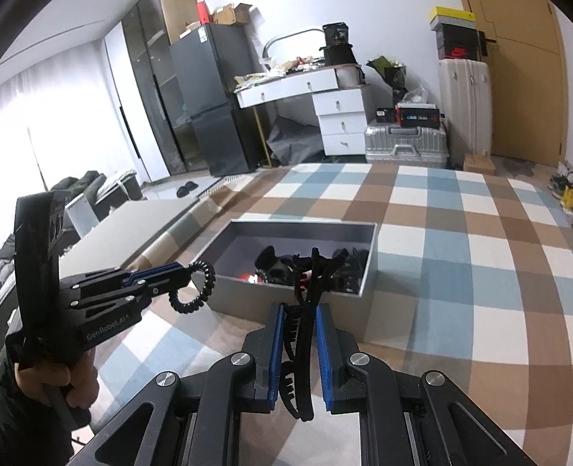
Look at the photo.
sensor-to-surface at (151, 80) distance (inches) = 78
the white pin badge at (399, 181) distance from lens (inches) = Not visible
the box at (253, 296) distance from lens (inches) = 9
